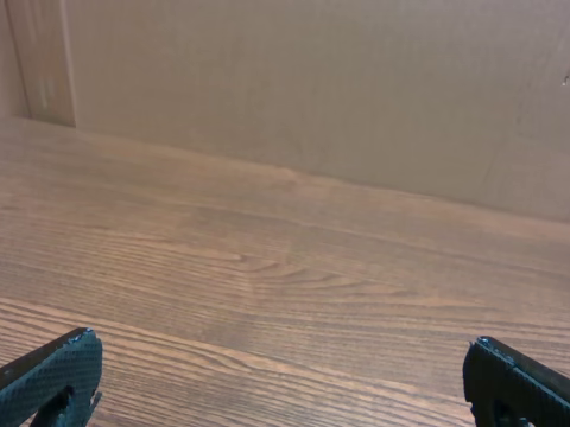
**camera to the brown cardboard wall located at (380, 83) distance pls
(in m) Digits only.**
0.546

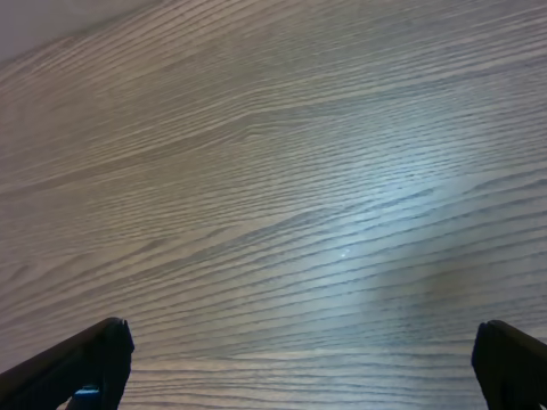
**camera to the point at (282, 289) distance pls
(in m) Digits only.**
0.335

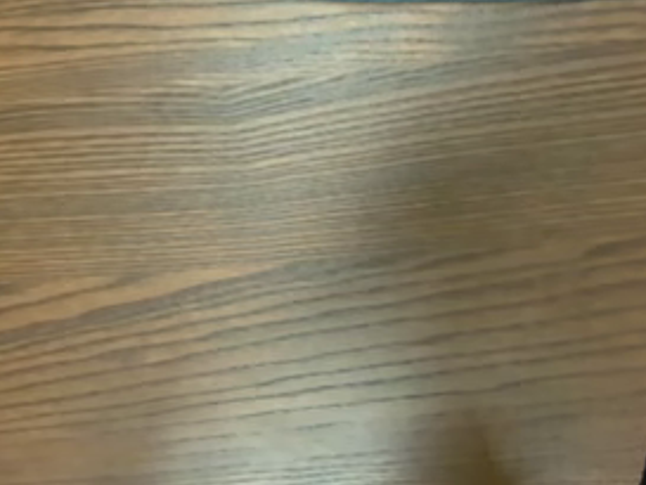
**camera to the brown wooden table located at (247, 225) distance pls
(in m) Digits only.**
0.382

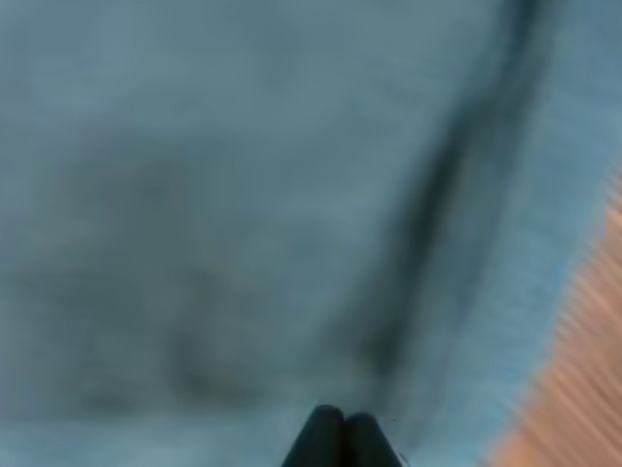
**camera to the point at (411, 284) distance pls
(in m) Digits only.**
0.183

